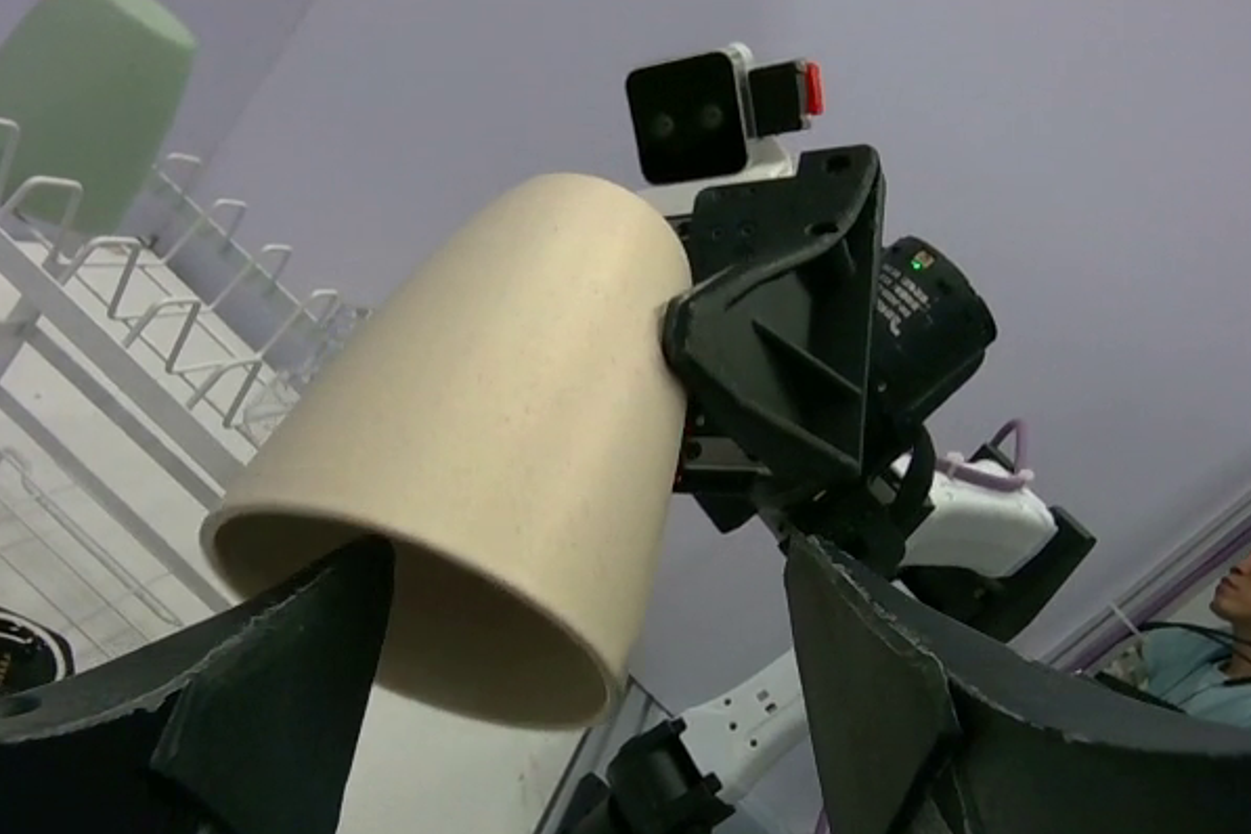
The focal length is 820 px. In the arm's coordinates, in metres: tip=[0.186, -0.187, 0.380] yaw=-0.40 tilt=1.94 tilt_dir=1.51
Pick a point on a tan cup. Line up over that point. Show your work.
Tan cup: at (493, 426)
Going straight down, the gripper lands at: (579, 583)
Error right in the image ≈ -0.031 m
Error up in the image ≈ -0.009 m (measured in the arm's xy plane; from this camera angle, the point appears above the landing spot)
Image right, in the arm's axes = (cos(yaw), sin(yaw)) = (cos(-0.40), sin(-0.40)) = (0.921, -0.389)
Image up, in the arm's axes = (-sin(yaw), cos(yaw)) = (0.389, 0.921)
Move = error right · image right + error up · image up = -0.031 · (0.921, -0.389) + (-0.009) · (0.389, 0.921) = (-0.032, 0.004) m
New position = tip + move = (0.186, -0.187) + (-0.032, 0.004) = (0.154, -0.183) m
Distance to move = √((-0.032)² + 0.004²) = 0.032 m
Lined up before moving (within 0.02 m)? 0.032 ≥ 0.02, so no
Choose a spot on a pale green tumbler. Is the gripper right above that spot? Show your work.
Pale green tumbler: at (89, 74)
Going straight down, the gripper lands at: (579, 583)
Error right in the image ≈ -0.242 m
Error up in the image ≈ 0.262 m
Image right, in the arm's axes = (cos(yaw), sin(yaw)) = (cos(-0.40), sin(-0.40)) = (0.921, -0.389)
Image up, in the arm's axes = (-sin(yaw), cos(yaw)) = (0.389, 0.921)
Move = error right · image right + error up · image up = -0.242 · (0.921, -0.389) + 0.262 · (0.389, 0.921) = (-0.121, 0.335) m
New position = tip + move = (0.186, -0.187) + (-0.121, 0.335) = (0.065, 0.148) m
Distance to move = √((-0.121)² + 0.335²) = 0.356 m
Lined up (within 0.02 m)? 0.356 ≥ 0.02, so no
